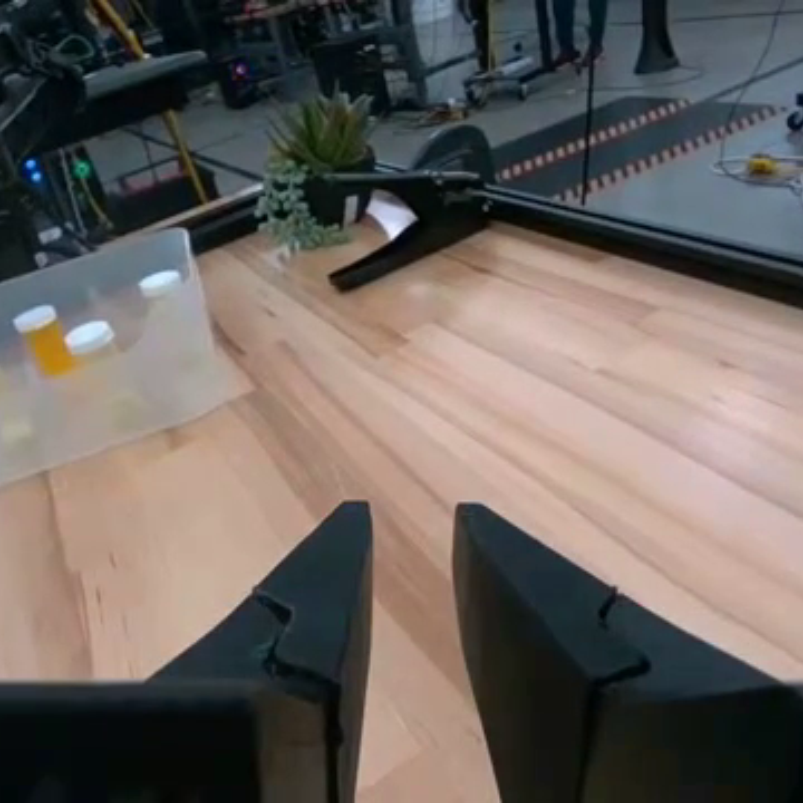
Q: With the gripper camera view in mind, would the green plant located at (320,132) be wider than 35 millimeters? True or false?
A: True.
Q: Relative position in the image: is the bottle cap located at (41,315) right or left of the green plant?
A: left
Q: To get to the green plant, does the bottle cap located at (41,315) need to travel up or down in the frame?
A: up
